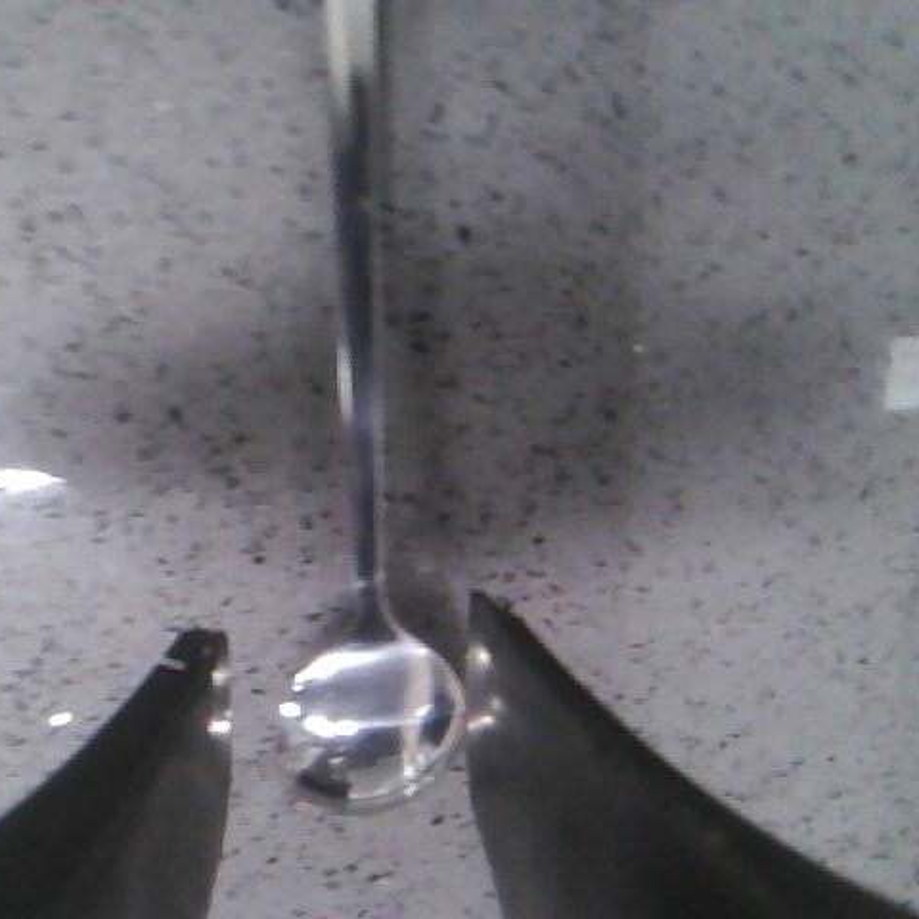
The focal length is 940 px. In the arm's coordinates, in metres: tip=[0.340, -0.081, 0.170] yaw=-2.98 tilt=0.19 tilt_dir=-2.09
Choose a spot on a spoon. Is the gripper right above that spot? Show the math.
Spoon: at (370, 713)
Going straight down, the gripper lands at: (317, 542)
Gap right in the picture: about 0.009 m
Gap up in the picture: about -0.035 m
Picture right, in the arm's axes = (cos(yaw), sin(yaw)) = (cos(-2.98), sin(-2.98)) = (-0.987, -0.161)
Picture up, in the arm's axes = (-sin(yaw), cos(yaw)) = (0.161, -0.987)
Move = gap right * picture right + gap up * picture up = 0.009 * (-0.987, -0.161) + (-0.035) * (0.161, -0.987) = (-0.015, 0.033) m
Target = tip + move = (0.340, -0.081) + (-0.015, 0.033) = (0.325, -0.048) m
Distance to move = sqrt((-0.015)^2 + 0.033^2) = 0.036 m
Lined up (within 0.02 m)? 0.036 >= 0.02, so no
